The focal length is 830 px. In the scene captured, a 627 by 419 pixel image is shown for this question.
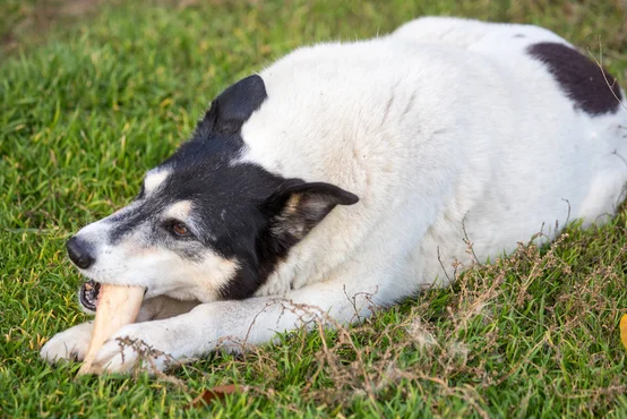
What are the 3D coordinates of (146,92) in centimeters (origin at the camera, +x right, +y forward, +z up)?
(-128, 635, 90)

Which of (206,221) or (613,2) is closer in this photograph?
(206,221)

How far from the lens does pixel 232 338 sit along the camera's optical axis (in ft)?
12.9

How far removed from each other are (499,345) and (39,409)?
7.07 ft

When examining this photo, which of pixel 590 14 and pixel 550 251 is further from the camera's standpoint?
pixel 590 14

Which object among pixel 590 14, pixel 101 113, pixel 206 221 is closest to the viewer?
pixel 206 221

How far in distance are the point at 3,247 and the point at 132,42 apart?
273cm

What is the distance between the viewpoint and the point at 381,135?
4161 millimetres

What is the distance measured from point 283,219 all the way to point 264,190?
0.16 meters

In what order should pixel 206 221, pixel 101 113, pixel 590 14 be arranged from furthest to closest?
pixel 590 14 → pixel 101 113 → pixel 206 221

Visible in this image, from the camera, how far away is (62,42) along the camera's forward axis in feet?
22.9

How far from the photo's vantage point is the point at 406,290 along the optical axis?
14.5ft

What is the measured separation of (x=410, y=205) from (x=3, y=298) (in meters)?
2.15

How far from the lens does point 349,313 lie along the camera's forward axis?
418 cm

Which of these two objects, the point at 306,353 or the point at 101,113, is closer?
the point at 306,353

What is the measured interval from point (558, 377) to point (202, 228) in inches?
70.3

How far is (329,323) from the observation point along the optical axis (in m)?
4.12

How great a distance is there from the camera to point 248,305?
4086 mm

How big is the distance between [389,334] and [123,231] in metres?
1.39

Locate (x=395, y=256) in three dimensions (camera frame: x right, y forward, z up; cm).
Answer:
(42, 420, -24)

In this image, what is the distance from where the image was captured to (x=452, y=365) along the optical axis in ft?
12.4

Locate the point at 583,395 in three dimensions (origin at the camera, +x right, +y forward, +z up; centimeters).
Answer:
(117, 359, -81)

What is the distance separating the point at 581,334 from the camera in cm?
408
